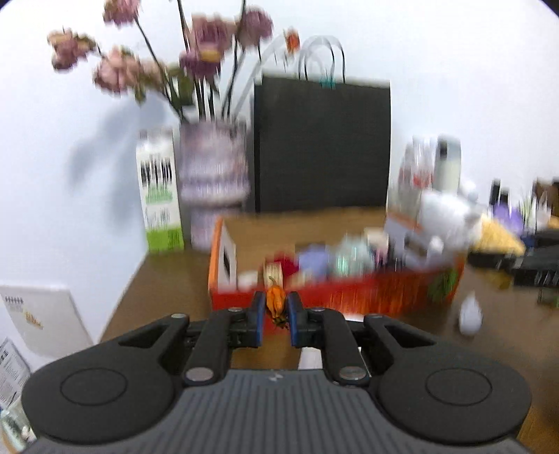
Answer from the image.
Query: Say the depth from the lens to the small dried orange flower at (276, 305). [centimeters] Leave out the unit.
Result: 14.1
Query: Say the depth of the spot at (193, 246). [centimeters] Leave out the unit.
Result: 50.2
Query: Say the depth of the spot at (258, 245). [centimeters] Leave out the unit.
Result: 47.7
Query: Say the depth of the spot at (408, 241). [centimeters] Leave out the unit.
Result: 42.2
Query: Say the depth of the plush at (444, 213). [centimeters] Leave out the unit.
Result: 17.7
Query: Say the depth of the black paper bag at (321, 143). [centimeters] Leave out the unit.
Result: 45.4
